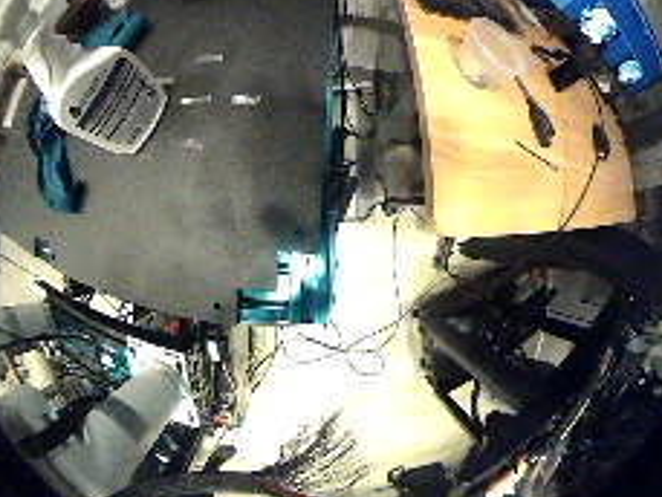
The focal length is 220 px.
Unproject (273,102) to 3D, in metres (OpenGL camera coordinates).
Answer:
(-0.071, 0.174, -0.218)

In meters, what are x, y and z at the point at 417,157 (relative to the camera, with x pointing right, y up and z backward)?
(0.477, 0.476, -1.053)

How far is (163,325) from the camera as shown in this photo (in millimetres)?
585

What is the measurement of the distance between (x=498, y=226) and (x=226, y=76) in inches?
17.39

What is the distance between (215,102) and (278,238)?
19.3cm

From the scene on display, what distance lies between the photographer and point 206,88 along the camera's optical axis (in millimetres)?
207

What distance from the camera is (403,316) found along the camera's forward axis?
112.2 centimetres

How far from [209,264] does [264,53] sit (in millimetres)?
285

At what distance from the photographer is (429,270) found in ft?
3.660

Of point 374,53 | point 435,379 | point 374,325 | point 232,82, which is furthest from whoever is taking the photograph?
point 374,325

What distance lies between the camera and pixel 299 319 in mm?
254

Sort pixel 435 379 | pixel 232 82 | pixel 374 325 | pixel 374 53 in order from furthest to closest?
pixel 374 325 > pixel 435 379 > pixel 374 53 > pixel 232 82

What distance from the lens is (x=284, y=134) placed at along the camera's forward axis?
22.4 centimetres

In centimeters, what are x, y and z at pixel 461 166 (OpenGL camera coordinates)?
(18.4, 10.7, -26.0)

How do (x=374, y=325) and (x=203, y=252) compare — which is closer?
(x=203, y=252)

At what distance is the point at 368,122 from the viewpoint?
1.012m

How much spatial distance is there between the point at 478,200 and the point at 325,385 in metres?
1.235

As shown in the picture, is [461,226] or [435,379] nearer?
[461,226]

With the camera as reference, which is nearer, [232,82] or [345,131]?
[232,82]

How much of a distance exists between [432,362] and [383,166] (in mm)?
968

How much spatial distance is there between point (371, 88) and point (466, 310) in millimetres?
1223

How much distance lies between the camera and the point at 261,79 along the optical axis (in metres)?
0.212

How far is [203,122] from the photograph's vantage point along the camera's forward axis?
213 mm
